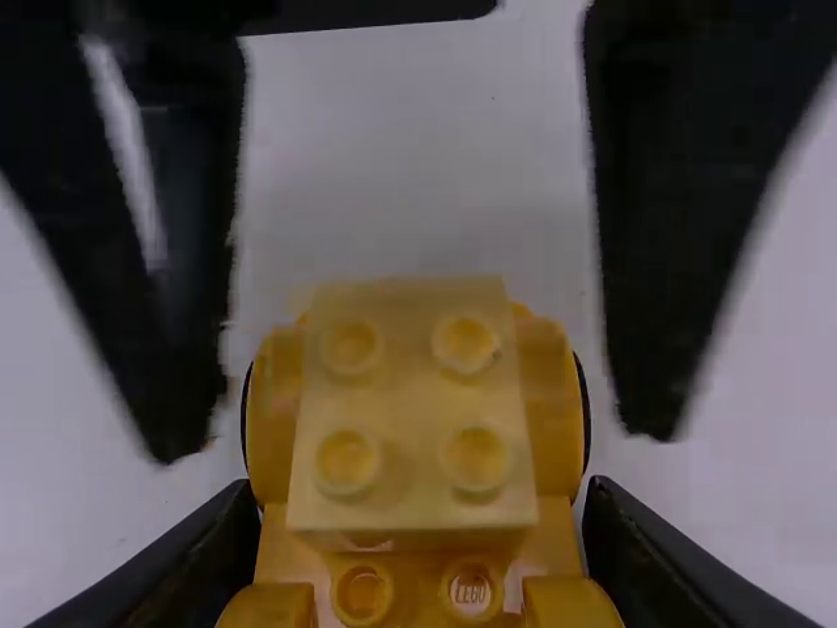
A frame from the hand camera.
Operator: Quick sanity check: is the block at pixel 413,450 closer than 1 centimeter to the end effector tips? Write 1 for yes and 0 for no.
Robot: 0
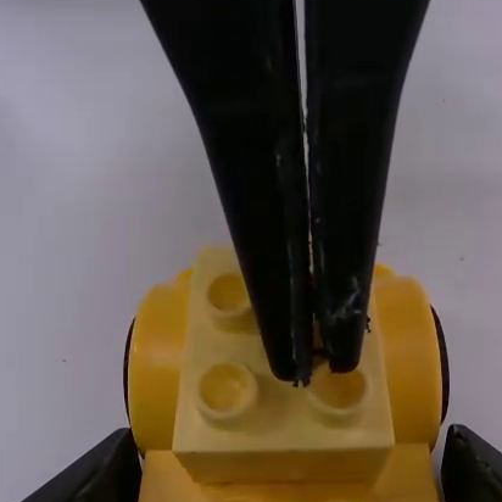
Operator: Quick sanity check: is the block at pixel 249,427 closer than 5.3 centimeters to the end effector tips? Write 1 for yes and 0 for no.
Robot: 1
